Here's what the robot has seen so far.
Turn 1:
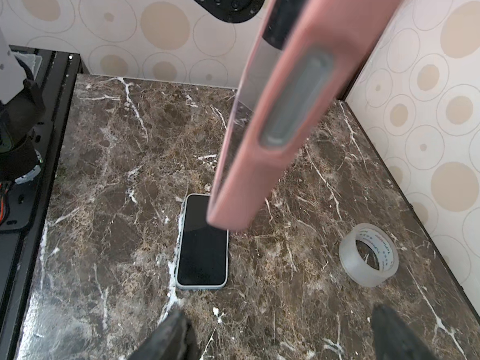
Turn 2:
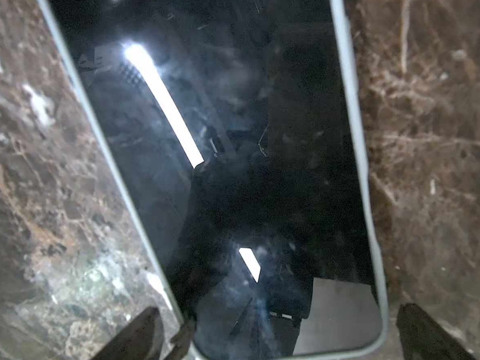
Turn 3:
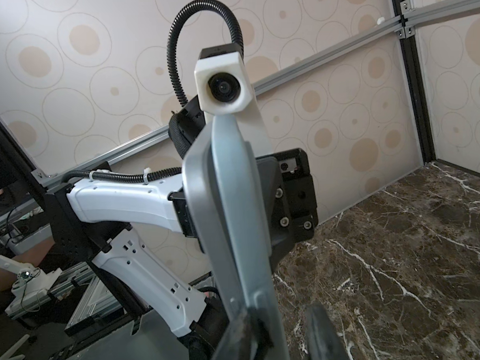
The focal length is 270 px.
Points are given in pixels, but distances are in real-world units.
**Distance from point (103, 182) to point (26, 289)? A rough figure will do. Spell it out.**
one hundred fourteen centimetres

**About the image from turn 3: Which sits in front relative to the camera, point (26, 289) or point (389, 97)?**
point (389, 97)

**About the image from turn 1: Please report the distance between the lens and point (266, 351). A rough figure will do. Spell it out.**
thirty-nine centimetres

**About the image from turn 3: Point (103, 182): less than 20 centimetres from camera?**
nope

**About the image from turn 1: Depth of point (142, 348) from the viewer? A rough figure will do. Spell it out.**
eight centimetres

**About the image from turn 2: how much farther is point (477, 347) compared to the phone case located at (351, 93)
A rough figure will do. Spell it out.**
three centimetres

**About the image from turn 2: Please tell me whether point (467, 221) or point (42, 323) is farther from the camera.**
point (42, 323)

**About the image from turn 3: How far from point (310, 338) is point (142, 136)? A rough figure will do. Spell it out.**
seventy centimetres

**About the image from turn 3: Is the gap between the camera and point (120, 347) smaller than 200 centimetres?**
yep

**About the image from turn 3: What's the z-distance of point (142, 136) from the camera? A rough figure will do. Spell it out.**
seventy-one centimetres

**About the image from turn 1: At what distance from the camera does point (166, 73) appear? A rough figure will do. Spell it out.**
seventy-three centimetres

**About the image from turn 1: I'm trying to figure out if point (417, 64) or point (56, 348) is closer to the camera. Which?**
point (56, 348)

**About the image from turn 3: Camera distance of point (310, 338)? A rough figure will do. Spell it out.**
eight centimetres

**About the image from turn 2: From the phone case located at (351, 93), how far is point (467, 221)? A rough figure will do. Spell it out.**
six centimetres

